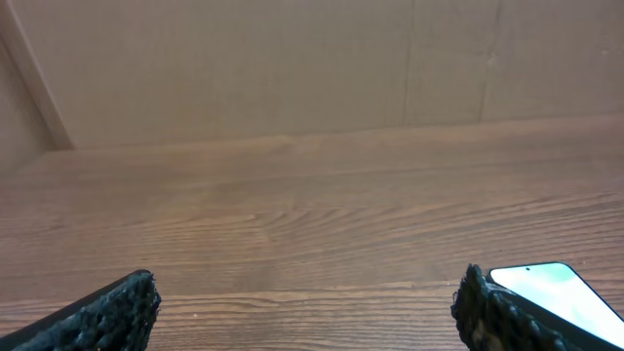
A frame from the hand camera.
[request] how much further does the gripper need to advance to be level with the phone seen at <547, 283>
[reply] Roughly 13.2 centimetres
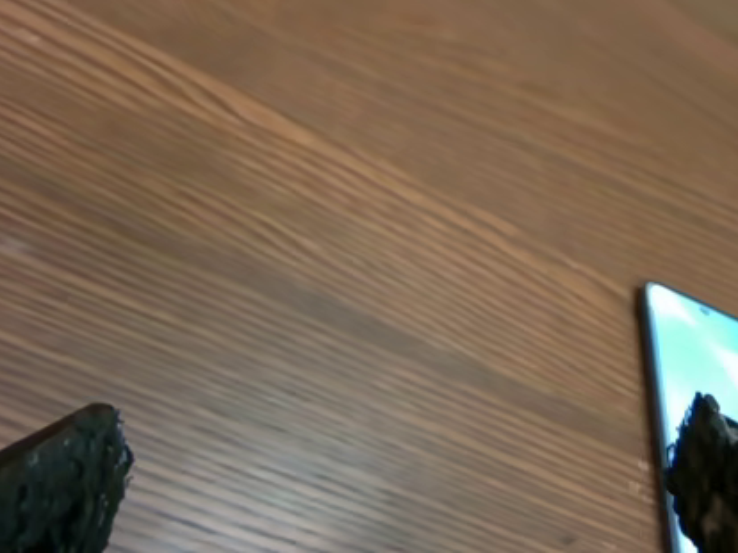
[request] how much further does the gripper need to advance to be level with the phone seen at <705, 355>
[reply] Roughly 14.0 centimetres
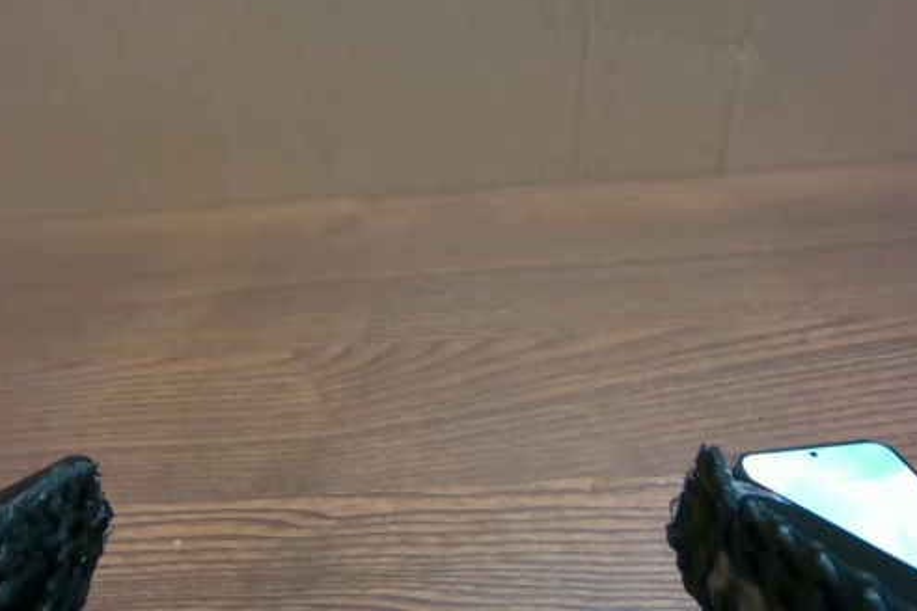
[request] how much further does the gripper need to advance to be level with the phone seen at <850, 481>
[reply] Roughly 13.2 centimetres
